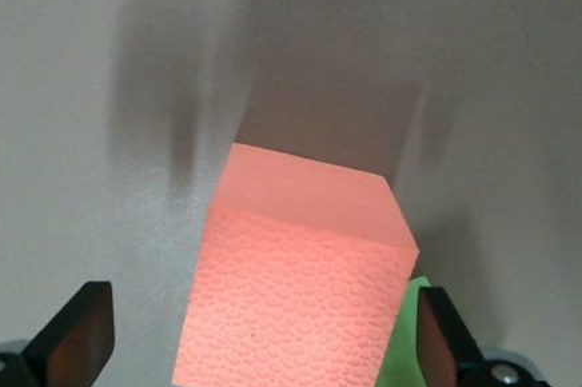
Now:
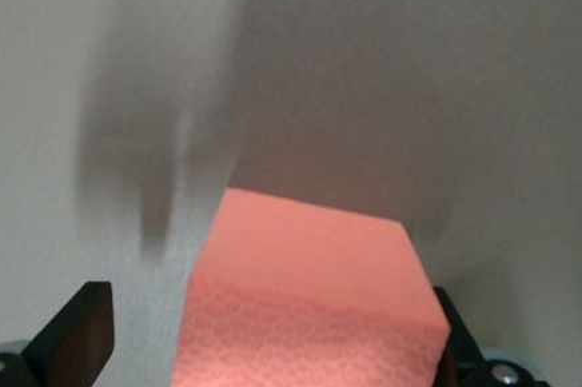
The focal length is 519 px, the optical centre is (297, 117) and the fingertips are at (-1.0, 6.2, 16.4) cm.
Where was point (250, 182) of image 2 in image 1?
[253, 138]
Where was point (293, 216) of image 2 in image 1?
[290, 166]
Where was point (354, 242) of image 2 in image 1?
[341, 186]
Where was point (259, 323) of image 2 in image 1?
[264, 243]
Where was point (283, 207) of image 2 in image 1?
[282, 158]
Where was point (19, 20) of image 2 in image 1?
out of view
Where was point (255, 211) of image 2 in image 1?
[259, 161]
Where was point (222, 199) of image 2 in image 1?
[230, 150]
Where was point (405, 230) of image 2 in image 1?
[386, 181]
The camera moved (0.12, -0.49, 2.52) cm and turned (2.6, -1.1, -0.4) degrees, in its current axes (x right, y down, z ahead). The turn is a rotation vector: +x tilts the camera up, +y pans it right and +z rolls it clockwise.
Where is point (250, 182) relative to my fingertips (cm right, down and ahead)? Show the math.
Same point in image 1: (253, 138)
Lens distortion: small
Corrected for the turn = (253, 138) rotated by (-2.6, 1.1, 0.4) degrees = (263, 161)
Shift in y = 161 - 182 = -21 px
Pixels from centre = 161 - 117 = 44 px
Depth = (focal length * move down - pixels from centre * move ahead) / shift = (519 * (-0.49) - 44 * 2.52) / (-21) = (-254.31 - 110.88) / (-21) = -365.19 / (-21) = 17.4 cm
Right of the camera = (x - centre x) * depth / focal length = (250 - 297) * 17.4 / 519 = -1.6 cm
Down from the camera = (y - centre y) * depth / focal length = (182 - 117) * 17.4 / 519 = 2.2 cm
From the fingertips = (right, down, depth) - fingertips = (-1.6, 2.2, 17.4) - (-1.0, 6.2, 16.4) = (-0.6, -4.0, 1.0) cm
Between the fingers? no
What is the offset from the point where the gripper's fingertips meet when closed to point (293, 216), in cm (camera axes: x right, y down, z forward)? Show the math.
Same point in image 1: (290, 166)
Lens distortion: small
Corrected for the turn = (290, 166) rotated by (-2.6, 1.1, 0.4) degrees = (300, 190)
Shift in y = 190 - 216 = -26 px
Pixels from centre = 190 - 117 = 73 px
Depth = (focal length * move down - pixels from centre * move ahead) / shift = (519 * (-0.49) - 73 * 2.52) / (-26) = (-254.31 - 183.96) / (-26) = -438.27 / (-26) = 16.9 cm
Right of the camera = (x - centre x) * depth / focal length = (293 - 297) * 16.9 / 519 = -0.1 cm
Down from the camera = (y - centre y) * depth / focal length = (216 - 117) * 16.9 / 519 = 3.2 cm
From the fingertips = (right, down, depth) - fingertips = (-0.1, 3.2, 16.9) - (-1.0, 6.2, 16.4) = (0.9, -3.0, 0.5) cm
Between the fingers? no
